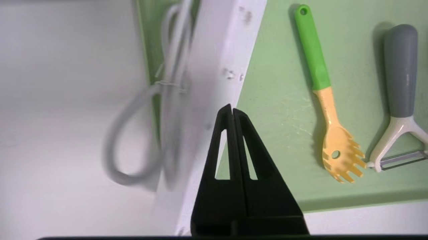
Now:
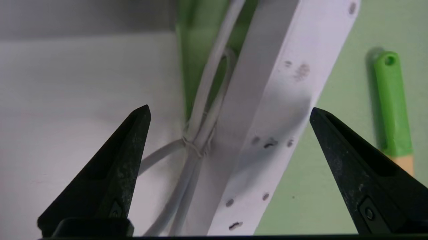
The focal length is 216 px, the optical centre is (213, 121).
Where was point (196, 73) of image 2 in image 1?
[153, 30]
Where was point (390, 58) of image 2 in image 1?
[303, 10]
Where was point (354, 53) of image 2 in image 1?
[279, 9]
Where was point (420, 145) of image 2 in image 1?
[338, 83]
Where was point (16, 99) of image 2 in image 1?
out of view
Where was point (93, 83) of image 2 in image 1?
[59, 44]
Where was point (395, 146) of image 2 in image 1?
[318, 82]
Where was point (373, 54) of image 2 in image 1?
[293, 9]
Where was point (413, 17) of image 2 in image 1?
out of view
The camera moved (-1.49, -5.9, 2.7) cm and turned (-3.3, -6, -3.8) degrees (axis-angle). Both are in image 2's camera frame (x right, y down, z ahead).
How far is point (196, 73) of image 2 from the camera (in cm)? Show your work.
Same point in image 1: (153, 30)
Lens distortion: small
With the camera's turn undone = (153, 30) rotated by (3.3, 6, 3.8) degrees = (182, 14)
Shift in y = 14 - 73 = -59 px
Pixels from centre = 14 - 121 = -107 px
Depth = (focal length * move down - pixels from centre * move ahead) / shift = (216 * (-5.9) - (-107) * 2.7) / (-59) = (-1274.4 - (-288.9)) / (-59) = -985.5 / (-59) = 16.7 cm
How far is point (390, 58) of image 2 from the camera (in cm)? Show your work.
Same point in image 1: (303, 10)
Lens distortion: small
With the camera's turn undone = (303, 10) rotated by (3.3, 6, 3.8) degrees = (343, -5)
Shift in y = -5 - 58 = -63 px
Pixels from centre = -5 - 121 = -126 px
Depth = (focal length * move down - pixels from centre * move ahead) / shift = (216 * (-5.9) - (-126) * 2.7) / (-63) = (-1274.4 - (-340.2)) / (-63) = -934.2 / (-63) = 14.8 cm
